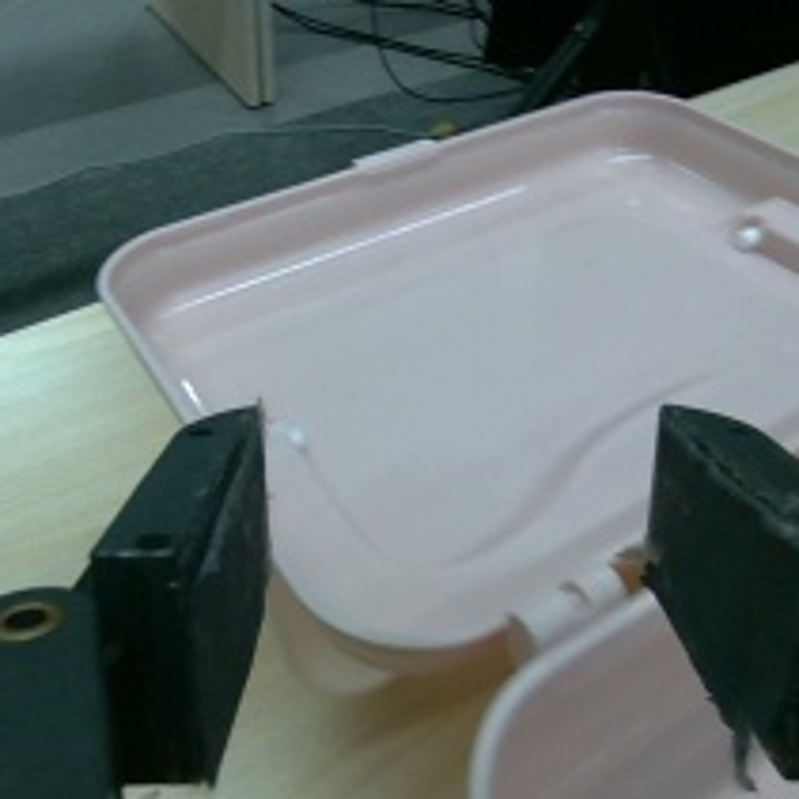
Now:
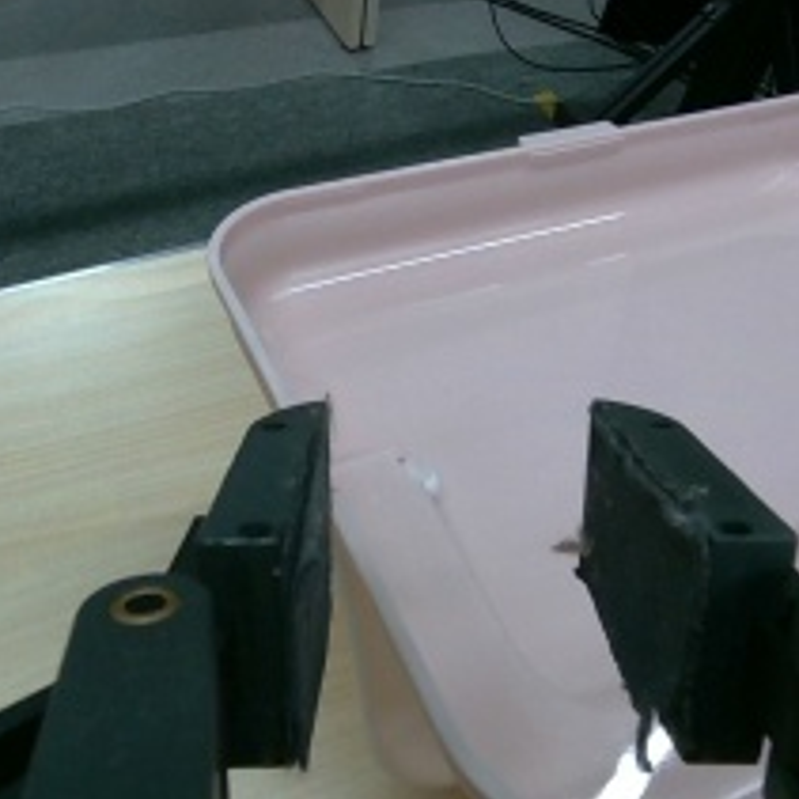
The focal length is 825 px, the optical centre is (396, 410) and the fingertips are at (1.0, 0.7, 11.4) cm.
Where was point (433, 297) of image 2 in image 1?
[298, 299]
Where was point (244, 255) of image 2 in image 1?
[130, 286]
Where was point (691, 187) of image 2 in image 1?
[510, 182]
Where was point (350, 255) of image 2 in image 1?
[223, 274]
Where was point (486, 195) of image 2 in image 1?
[334, 211]
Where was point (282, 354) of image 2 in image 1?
[172, 363]
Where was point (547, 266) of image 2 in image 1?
[392, 263]
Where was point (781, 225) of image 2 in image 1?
[592, 204]
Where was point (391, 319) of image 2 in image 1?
[265, 321]
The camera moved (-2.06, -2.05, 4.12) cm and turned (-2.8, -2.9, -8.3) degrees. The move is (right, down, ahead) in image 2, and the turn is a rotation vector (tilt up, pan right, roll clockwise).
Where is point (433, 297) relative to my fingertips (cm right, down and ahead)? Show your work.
Same point in image 1: (298, 299)
Lens distortion: small
With the camera's turn undone = (298, 299) rotated by (2.8, 2.9, 8.3) degrees = (359, 248)
Parallax in x = 359 - 433 = -74 px
Pixels from centre = 359 - 396 = -37 px
Depth = (focal length * move right - pixels from centre * move ahead) / parallax = (825 * (-2.06) - (-37) * 4.12) / (-74) = (-1699.5 - (-152.44)) / (-74) = -1547.06 / (-74) = 20.9 cm
Right of the camera = (x - centre x) * depth / focal length = (433 - 396) * 20.9 / 825 = 0.9 cm
Down from the camera = (y - centre y) * depth / focal length = (297 - 410) * 20.9 / 825 = -2.9 cm
Offset = (right, down, depth) - fingertips = (0.9, -2.9, 20.9) - (1.0, 0.7, 11.4) = (-0.1, -3.6, 9.5) cm
Would closing now pinch that exact spot? no
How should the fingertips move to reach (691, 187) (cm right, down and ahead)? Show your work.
Same point in image 1: (510, 182)
Lens distortion: small
With the camera's turn undone = (510, 182) rotated by (2.8, 2.9, 8.3) degrees = (590, 158)
Parallax in x = 590 - 691 = -101 px
Pixels from centre = 590 - 396 = 194 px
Depth = (focal length * move right - pixels from centre * move ahead) / parallax = (825 * (-2.06) - 194 * 4.12) / (-101) = (-1699.5 - 799.28) / (-101) = -2498.78 / (-101) = 24.7 cm
Right of the camera = (x - centre x) * depth / focal length = (691 - 396) * 24.7 / 825 = 8.8 cm
Down from the camera = (y - centre y) * depth / focal length = (187 - 410) * 24.7 / 825 = -6.7 cm
Offset = (right, down, depth) - fingertips = (8.8, -6.7, 24.7) - (1.0, 0.7, 11.4) = (7.8, -7.4, 13.3) cm
Would closing now pinch that exact spot? no
